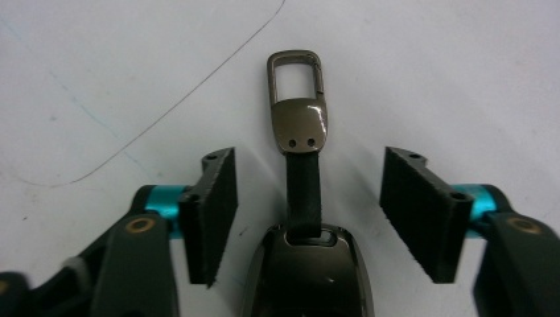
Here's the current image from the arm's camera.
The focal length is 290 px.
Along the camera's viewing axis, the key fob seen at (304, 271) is 83 millimeters out.
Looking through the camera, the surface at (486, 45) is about 117 millimeters away.
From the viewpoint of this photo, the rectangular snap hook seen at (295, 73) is 114 millimeters away.
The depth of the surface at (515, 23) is 119 millimeters.
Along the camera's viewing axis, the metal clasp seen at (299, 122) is 102 millimeters out.
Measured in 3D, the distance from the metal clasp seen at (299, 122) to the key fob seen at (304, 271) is 49 millimeters.
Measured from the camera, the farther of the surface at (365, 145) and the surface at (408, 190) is the surface at (365, 145).
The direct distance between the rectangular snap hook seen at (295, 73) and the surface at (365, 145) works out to 40 millimeters.
